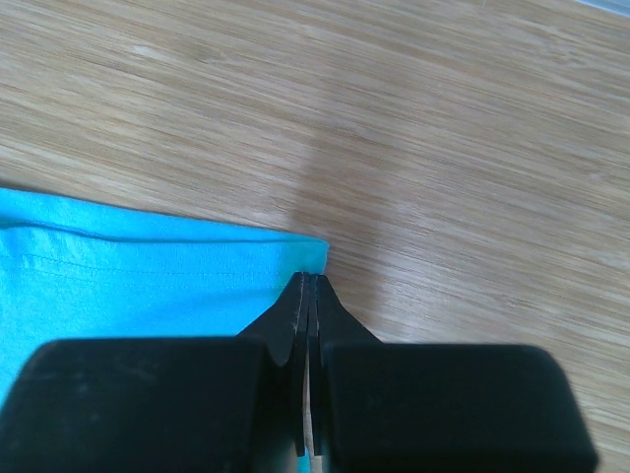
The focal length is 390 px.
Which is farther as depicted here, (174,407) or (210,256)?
(210,256)

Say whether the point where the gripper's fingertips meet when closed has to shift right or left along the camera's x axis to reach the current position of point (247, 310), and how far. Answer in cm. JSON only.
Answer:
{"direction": "left", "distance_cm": 2.5}

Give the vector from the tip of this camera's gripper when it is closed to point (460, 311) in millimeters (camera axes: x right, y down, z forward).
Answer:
(60, 12, 3)

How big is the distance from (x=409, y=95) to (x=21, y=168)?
154mm

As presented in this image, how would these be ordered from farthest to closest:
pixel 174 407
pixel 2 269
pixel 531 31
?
pixel 2 269 → pixel 531 31 → pixel 174 407

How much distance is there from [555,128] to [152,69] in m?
0.150

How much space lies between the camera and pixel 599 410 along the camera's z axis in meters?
0.157

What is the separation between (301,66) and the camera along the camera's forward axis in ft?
0.458

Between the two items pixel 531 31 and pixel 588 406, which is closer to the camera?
pixel 531 31

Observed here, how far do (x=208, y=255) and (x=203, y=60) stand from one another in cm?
7.3

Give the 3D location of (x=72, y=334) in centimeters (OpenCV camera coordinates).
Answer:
(-10.4, 4.2, 16.3)

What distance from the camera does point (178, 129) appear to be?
14.6 centimetres

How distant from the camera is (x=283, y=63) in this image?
0.140 meters

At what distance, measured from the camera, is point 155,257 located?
15.3 centimetres

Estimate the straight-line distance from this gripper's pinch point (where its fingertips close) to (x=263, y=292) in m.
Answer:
0.020

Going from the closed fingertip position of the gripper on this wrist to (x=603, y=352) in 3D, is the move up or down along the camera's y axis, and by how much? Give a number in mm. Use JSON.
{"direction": "down", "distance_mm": 29}

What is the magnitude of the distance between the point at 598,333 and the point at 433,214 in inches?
3.24

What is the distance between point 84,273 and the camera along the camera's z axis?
156 millimetres

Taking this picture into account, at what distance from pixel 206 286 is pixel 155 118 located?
0.067 m

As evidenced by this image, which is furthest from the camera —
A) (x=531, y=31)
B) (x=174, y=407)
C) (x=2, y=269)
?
(x=2, y=269)

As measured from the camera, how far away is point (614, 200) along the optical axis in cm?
14.2

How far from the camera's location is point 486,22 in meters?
0.134

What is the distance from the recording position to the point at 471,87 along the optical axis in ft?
0.452

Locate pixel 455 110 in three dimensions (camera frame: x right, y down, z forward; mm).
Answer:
(51, -46, 140)

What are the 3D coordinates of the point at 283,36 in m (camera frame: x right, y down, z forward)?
(-0.012, -0.072, 0.138)

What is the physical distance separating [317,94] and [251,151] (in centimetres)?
3.2
